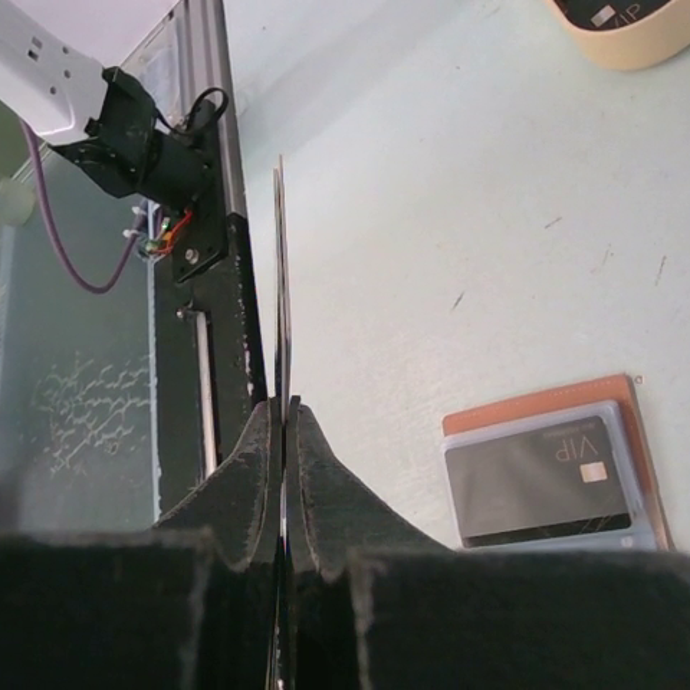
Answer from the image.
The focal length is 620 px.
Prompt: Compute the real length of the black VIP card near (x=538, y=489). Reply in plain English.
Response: 8.3 centimeters, roughly.

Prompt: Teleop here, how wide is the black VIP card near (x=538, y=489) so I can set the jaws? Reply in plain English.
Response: Just about 5.3 centimeters.

